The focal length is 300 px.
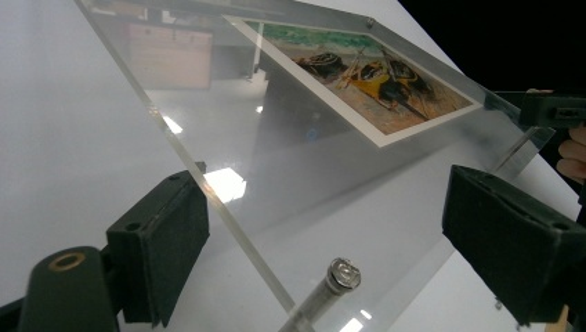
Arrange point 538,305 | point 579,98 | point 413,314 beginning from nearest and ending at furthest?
point 538,305 → point 413,314 → point 579,98

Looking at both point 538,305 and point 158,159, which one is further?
point 158,159

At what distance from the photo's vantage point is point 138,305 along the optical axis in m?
0.06

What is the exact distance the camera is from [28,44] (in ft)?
0.44

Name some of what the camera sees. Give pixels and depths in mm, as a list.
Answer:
- small silver standoff screw [343, 273]: 62 mm

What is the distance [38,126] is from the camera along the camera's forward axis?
4.64 inches

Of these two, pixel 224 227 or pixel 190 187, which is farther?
pixel 224 227

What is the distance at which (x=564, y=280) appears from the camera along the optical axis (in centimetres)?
6.2

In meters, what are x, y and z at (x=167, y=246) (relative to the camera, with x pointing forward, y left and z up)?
(0.068, 0.028, -0.018)

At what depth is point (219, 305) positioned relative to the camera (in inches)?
4.50

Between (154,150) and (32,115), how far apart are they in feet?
0.15

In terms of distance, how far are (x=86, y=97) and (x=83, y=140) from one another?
2.4cm

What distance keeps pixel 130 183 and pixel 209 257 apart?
4.5 centimetres

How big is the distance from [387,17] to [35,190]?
1.614ft

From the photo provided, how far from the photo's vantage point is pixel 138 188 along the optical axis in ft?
0.41

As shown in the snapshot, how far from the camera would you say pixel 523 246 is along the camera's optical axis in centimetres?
6.6

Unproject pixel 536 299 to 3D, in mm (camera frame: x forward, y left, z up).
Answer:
(63, -52, -29)

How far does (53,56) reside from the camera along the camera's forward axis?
13.8 centimetres
